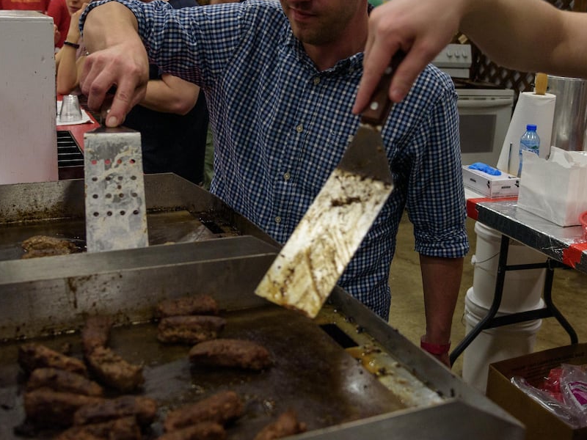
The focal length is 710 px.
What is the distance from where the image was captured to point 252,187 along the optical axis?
6.17 ft

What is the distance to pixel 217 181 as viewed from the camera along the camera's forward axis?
6.85 ft

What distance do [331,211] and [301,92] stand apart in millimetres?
758

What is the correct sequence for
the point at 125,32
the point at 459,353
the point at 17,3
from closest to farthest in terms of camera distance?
1. the point at 125,32
2. the point at 459,353
3. the point at 17,3

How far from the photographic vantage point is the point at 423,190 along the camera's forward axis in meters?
1.80

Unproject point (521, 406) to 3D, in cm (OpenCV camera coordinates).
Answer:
(81, 66, 253)

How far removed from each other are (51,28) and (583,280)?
388 centimetres

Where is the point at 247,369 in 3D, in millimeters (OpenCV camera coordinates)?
(-67, 222, 1072)

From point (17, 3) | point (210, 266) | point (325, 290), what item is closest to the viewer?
point (325, 290)

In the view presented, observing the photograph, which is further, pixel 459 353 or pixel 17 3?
pixel 17 3

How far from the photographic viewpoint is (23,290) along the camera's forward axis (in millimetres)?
1122

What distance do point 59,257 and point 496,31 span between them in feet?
2.68

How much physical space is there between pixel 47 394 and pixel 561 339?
3494 millimetres

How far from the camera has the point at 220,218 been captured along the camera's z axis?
5.61 ft

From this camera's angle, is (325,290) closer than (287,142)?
Yes

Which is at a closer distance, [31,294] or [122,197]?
[31,294]

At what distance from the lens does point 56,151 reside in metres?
2.28

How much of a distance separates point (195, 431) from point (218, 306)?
388 mm

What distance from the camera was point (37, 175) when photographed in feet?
7.30

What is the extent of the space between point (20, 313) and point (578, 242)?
1891 mm

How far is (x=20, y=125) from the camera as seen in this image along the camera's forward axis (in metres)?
2.17

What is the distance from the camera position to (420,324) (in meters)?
3.87

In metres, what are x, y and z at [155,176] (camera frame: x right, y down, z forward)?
(-0.34, -0.11, 1.78)
